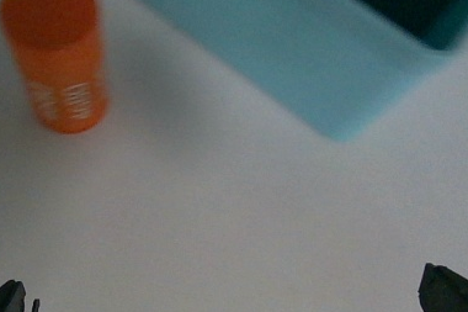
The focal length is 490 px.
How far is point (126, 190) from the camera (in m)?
0.28
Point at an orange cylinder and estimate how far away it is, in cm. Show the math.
Pixel: (49, 15)
Opposite edges: (18, 63), (102, 39)
Size in pixels = √((102 - 18)² + (63 - 39)²) = 87 px
Physical size ≈ 4.1 cm
Depth = focal length · physical size / size in pixels = 490 · 4.1 / 87 = 23.1 cm
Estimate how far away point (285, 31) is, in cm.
23.8
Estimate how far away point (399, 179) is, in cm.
29.5
